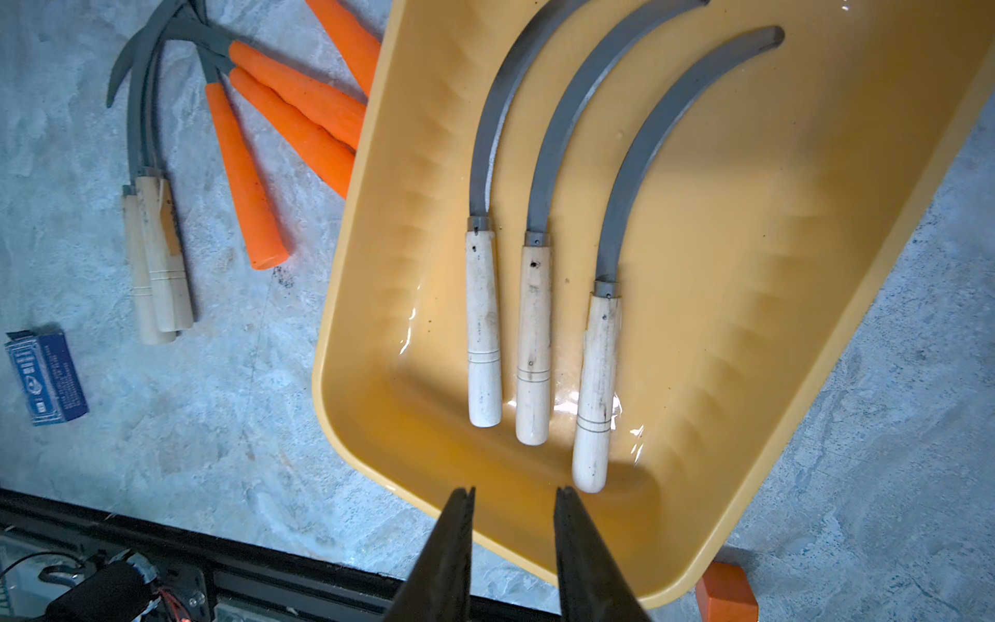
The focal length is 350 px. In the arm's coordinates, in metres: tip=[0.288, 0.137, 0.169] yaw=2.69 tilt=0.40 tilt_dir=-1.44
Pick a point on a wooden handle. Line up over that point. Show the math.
Wooden handle: at (596, 400)
Where the gripper would land: (559, 352)
Gap right in the picture ≈ 0.026 m
Gap up in the picture ≈ -0.024 m
Picture right, in the arm's axes = (cos(yaw), sin(yaw)) = (cos(2.69), sin(2.69)) = (-0.900, 0.436)
Picture up, in the arm's axes = (-sin(yaw), cos(yaw)) = (-0.436, -0.900)
Move = gap right × picture right + gap up × picture up = 0.026 × (-0.900, 0.436) + (-0.024) × (-0.436, -0.900) = (-0.013, 0.033) m
Target = tip + move = (0.288, 0.137) + (-0.013, 0.033) = (0.275, 0.170) m
Length of the move = √((-0.013)² + 0.033²) = 0.035 m
Lined up already (within 0.02 m)? 0.035 ≥ 0.02, so no
